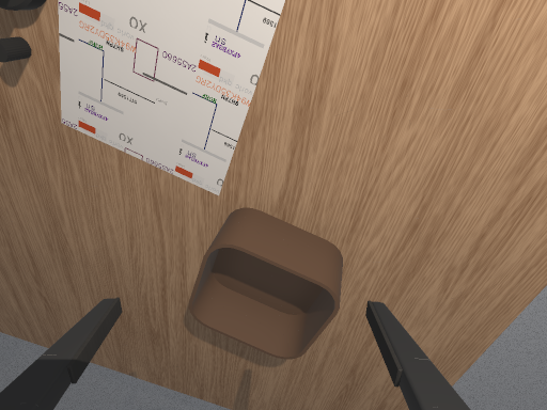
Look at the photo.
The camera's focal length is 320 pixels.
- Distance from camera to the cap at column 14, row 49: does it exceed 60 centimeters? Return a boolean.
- False
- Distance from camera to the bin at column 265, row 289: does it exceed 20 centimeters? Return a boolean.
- True
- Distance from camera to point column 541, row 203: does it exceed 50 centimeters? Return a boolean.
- False
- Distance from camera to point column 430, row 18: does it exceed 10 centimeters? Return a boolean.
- True
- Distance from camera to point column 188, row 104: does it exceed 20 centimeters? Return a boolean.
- True
